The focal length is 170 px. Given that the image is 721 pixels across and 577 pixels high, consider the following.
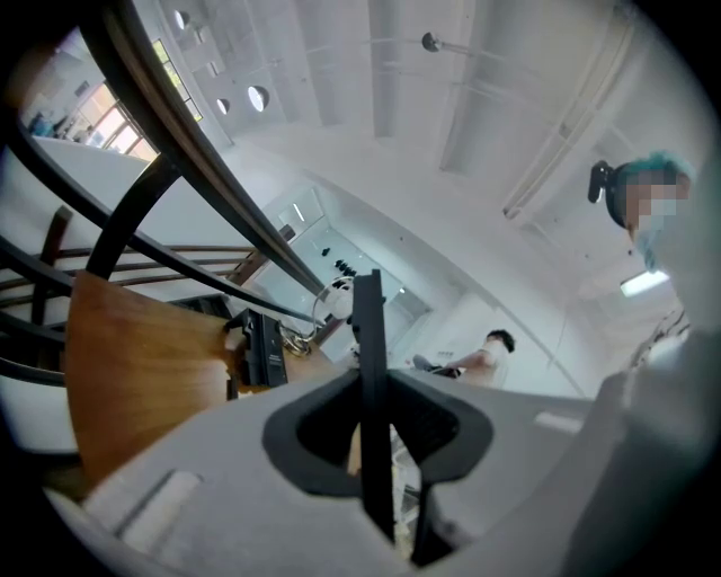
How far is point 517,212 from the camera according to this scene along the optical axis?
6.590ft

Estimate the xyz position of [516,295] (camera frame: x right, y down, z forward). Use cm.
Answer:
(193.7, 11.3, 179.1)

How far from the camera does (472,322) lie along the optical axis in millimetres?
2339

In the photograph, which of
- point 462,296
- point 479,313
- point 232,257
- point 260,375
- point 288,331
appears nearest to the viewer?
point 260,375

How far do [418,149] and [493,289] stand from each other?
9.435 feet

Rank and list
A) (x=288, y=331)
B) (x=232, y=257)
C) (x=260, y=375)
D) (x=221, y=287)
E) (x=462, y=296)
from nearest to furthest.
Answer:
(x=260, y=375), (x=221, y=287), (x=288, y=331), (x=232, y=257), (x=462, y=296)

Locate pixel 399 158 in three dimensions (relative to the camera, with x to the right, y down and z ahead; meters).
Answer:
(0.600, -2.433, 2.725)

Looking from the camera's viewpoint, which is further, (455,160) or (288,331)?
(455,160)

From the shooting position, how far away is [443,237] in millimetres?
2091

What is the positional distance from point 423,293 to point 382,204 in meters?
2.554

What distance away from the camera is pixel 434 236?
6.885 feet

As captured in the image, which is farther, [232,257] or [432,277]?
[432,277]

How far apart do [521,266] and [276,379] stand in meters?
2.922

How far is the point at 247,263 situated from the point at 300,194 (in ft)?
6.838

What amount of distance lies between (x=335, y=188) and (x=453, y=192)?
197.1 cm

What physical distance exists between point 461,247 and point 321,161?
9.727ft

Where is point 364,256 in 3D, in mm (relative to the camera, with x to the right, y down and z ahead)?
(-79, -826, 4491)

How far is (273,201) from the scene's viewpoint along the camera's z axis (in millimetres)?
2867

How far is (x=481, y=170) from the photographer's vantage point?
214.3 cm

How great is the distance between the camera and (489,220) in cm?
218.7

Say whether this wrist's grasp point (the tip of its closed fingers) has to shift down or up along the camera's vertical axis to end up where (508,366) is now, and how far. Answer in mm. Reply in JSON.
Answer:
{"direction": "down", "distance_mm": 921}

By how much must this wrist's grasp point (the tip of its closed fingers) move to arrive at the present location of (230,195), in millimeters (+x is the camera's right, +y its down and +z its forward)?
(-324, -265, 191)

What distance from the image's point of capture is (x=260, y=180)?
3.062 meters

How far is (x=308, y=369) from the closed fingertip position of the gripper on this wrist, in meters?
0.690

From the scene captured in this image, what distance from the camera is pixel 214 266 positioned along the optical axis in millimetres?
1650

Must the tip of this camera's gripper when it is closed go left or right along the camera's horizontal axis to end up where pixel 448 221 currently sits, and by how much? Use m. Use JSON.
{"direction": "right", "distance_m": 1.144}

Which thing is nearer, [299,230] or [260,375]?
[260,375]
